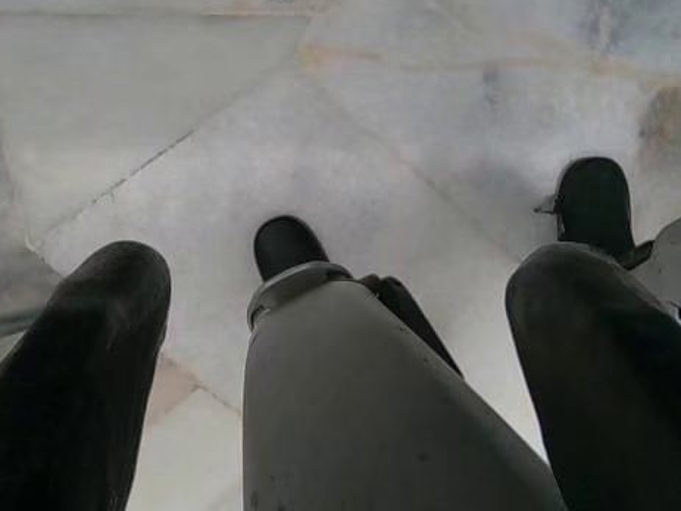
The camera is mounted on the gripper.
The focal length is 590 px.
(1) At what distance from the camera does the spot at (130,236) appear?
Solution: About 582 mm
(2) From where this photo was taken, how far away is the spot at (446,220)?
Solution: About 606 mm
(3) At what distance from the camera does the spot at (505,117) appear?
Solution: About 597 mm
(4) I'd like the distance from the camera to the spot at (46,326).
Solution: About 69 mm
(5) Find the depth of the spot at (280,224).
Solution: About 584 mm
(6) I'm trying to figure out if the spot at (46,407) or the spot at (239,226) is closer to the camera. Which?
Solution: The spot at (46,407)
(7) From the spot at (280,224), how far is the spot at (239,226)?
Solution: About 42 mm
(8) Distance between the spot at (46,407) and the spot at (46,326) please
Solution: About 13 mm
